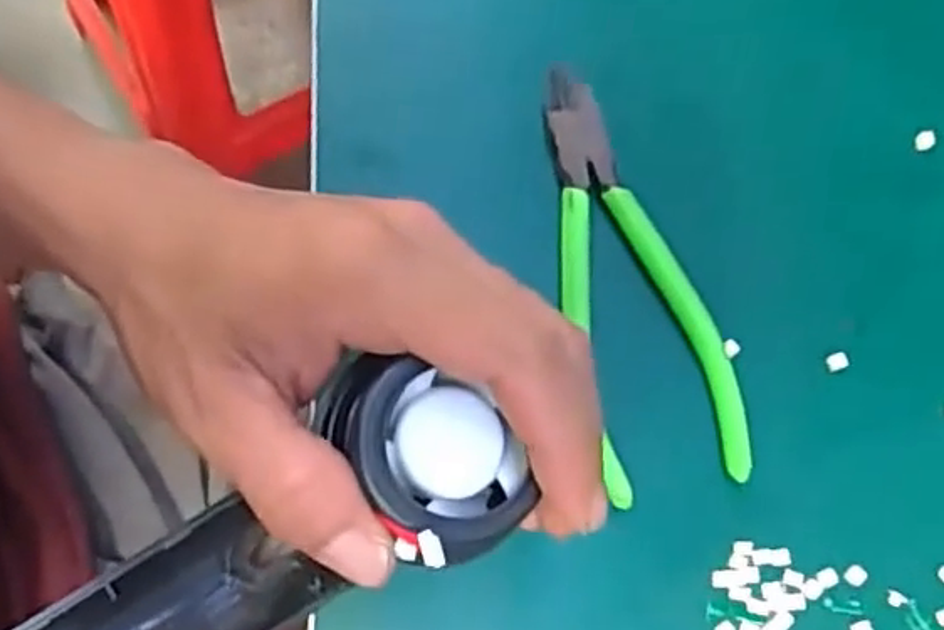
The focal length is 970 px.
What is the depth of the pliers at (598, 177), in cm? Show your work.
Edges: (554, 69), (743, 483)
Physical size parallel to the image plane ≈ 15.7 cm
Apparent size = √((743 - 554)² + (483 - 69)²) = 455 px
Distance from the camera = focal length · physical size / apparent size = 970 · 15.7 / 455 = 33.5 cm
